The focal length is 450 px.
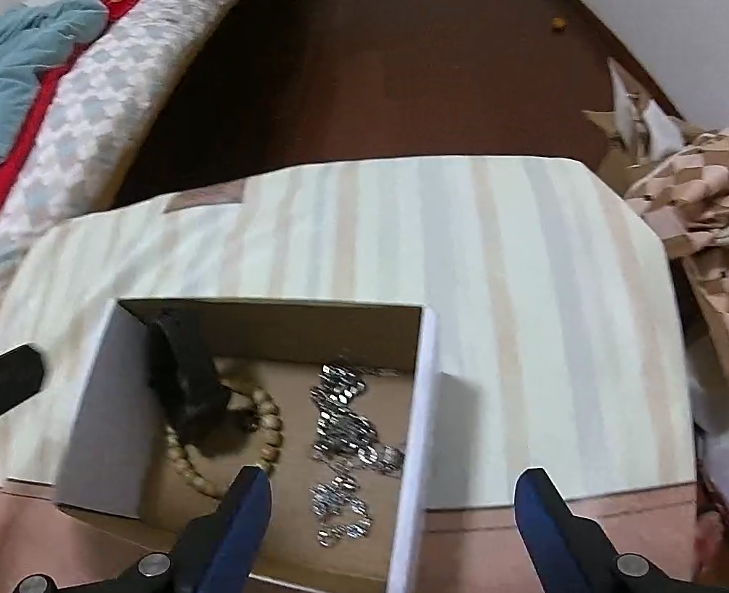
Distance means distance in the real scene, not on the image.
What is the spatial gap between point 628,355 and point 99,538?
35.1 centimetres

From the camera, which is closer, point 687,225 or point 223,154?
point 687,225

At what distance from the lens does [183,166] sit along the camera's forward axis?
3.834 ft

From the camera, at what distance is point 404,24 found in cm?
140.8

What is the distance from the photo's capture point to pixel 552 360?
23.2cm

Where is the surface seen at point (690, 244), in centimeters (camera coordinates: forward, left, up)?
(43.5, -38.9, 7.8)

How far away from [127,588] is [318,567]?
164 mm

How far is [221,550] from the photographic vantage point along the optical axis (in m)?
0.07

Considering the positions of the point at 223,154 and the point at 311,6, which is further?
the point at 311,6

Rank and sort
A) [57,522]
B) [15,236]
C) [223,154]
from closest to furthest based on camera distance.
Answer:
[57,522]
[15,236]
[223,154]

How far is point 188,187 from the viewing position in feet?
3.67

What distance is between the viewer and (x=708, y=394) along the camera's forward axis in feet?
1.61

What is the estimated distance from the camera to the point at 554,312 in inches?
9.67

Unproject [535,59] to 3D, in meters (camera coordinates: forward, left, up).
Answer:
(1.170, -0.502, 0.746)

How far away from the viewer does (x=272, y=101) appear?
4.117 ft

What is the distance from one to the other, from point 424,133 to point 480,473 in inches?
38.35

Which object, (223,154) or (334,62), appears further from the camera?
(334,62)

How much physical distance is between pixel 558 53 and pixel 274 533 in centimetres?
148.3

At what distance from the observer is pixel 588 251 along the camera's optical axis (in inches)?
10.14

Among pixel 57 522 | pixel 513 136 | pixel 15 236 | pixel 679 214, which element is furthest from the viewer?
pixel 513 136

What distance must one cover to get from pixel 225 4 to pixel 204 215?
3.004 ft

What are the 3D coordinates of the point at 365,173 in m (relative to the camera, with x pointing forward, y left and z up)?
(0.333, 0.000, 0.094)

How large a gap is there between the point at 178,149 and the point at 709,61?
4.623 feet
